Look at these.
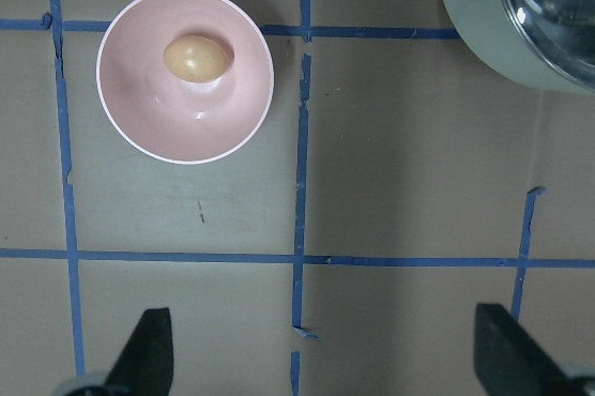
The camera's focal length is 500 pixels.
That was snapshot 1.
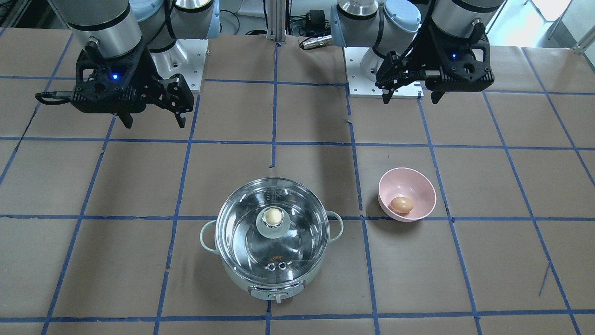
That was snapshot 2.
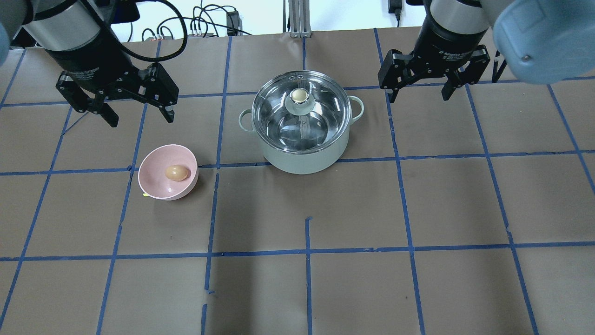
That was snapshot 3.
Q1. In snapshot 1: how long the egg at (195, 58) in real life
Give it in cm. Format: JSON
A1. {"estimate_cm": 6.1}

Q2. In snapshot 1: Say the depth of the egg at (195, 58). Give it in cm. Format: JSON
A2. {"estimate_cm": 44.8}

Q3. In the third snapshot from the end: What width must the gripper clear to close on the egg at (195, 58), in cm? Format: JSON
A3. {"estimate_cm": 4.2}

